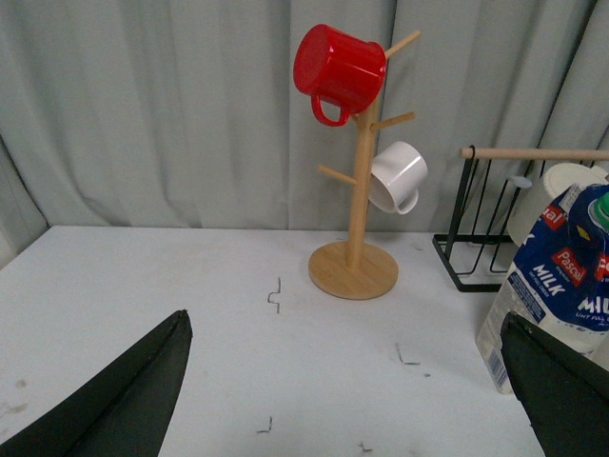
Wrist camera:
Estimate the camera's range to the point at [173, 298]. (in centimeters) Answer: Around 49.0 cm.
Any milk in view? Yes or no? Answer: Yes.
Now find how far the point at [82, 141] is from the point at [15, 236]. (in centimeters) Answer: Around 18.4 cm.
